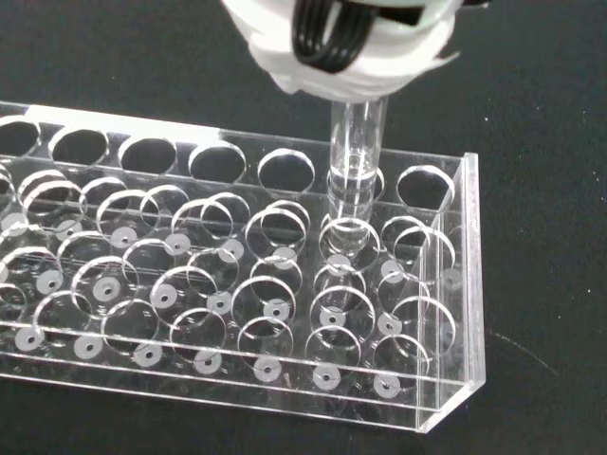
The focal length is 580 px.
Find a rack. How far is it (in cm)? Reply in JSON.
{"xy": [238, 276], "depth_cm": 24.8}
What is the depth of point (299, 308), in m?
0.242
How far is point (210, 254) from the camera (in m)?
0.252
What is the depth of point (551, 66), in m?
0.326
